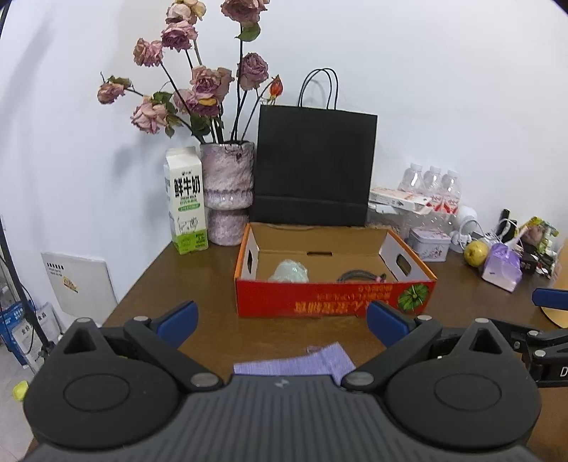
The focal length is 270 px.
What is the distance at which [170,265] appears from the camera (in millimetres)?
522

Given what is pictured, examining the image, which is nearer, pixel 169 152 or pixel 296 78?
pixel 169 152

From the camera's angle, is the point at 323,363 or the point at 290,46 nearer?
the point at 323,363

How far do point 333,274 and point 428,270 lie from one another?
0.628 ft

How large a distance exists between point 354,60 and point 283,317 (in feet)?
1.976

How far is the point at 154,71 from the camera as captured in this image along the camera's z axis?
1.800 ft

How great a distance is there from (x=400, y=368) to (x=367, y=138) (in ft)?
1.709

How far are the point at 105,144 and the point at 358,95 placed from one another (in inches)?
28.48

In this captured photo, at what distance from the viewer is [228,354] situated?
0.322 metres

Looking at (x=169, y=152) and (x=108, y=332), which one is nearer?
(x=108, y=332)

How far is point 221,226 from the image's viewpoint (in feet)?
1.969

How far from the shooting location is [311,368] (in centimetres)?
29.8

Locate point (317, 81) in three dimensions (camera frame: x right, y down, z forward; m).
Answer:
(0.084, -0.376, 0.562)

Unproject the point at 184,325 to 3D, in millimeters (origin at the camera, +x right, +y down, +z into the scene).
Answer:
(-48, 44, 119)

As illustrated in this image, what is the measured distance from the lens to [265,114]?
506 mm

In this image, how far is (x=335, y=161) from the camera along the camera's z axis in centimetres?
53.2

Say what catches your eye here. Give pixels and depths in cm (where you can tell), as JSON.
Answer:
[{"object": "purple cloth", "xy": [302, 361], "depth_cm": 31.0}, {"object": "coiled cable", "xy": [359, 275]}, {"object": "bench", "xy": [170, 284], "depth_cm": 45.8}]

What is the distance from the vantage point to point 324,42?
0.516m
